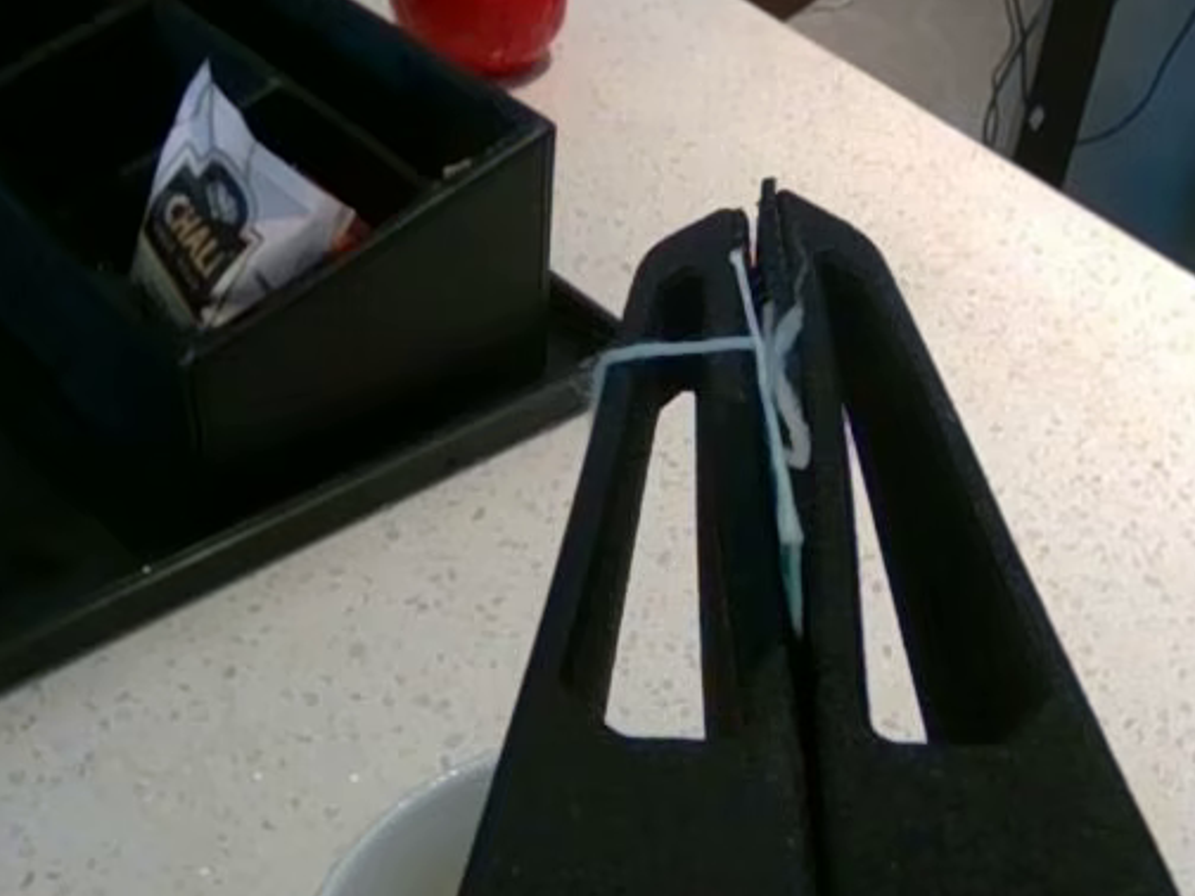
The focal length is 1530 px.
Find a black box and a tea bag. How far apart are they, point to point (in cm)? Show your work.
Black box: at (409, 323), depth ≈ 42.0 cm
Tea bag: at (240, 221), depth ≈ 40.7 cm
Difference in the image plane ≈ 5.1 cm
Depth difference = 42.0 - 40.7 = 1.3 cm
Total distance = √(difference in the image plane² + depth difference²) = √(5.1² + 1.3²) = 5.3 cm
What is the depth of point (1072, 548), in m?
0.432
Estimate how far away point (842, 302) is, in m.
0.116
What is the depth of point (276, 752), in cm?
36.0
